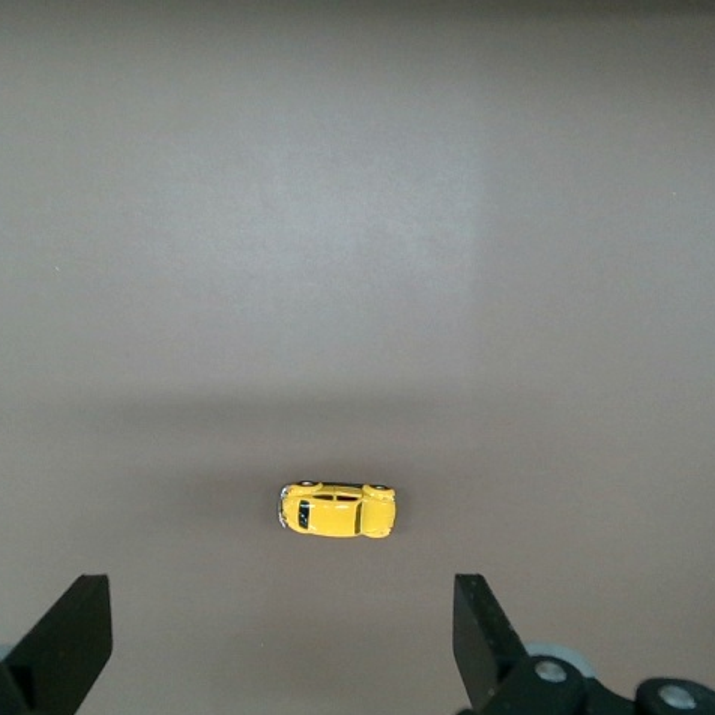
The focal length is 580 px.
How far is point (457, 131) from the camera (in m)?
0.523
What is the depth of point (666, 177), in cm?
53.2
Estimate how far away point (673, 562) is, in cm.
57.6
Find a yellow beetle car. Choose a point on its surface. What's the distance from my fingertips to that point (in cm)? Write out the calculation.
Where the fingertips would meet: at (283, 587), depth ≈ 16.4 cm
Yellow beetle car: at (313, 506), depth ≈ 52.7 cm
Forward = object depth - fingertip depth = 52.7 - 16.4 = 36.3 cm
Right of the fingertips ≈ 0.4 cm
Down from the fingertips ≈ 6.4 cm
Distance = √(forward² + right² + down²) = √(36.3² + 0.4² + 6.4²) = 36.9 cm
